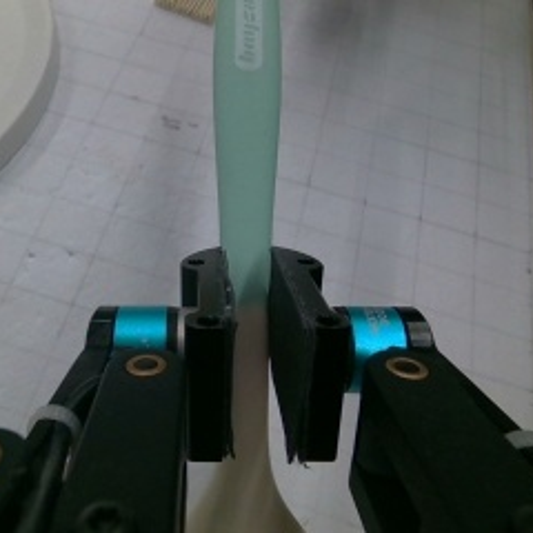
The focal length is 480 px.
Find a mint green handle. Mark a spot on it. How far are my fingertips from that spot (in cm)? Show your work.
Where the fingertips would meet: at (241, 297), depth ≈ 11.4 cm
Mint green handle: at (247, 49), depth ≈ 10.5 cm
Forward = object depth - fingertip depth = 10.5 - 11.4 = -0.9 cm
Right of the fingertips ≈ 0.1 cm
Down from the fingertips ≈ -5.5 cm
Distance = √(forward² + right² + down²) = √((-0.9)² + 0.1² + (-5.5)²) = 5.6 cm
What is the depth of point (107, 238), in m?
0.181
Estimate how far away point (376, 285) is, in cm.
18.3
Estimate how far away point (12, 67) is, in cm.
20.0
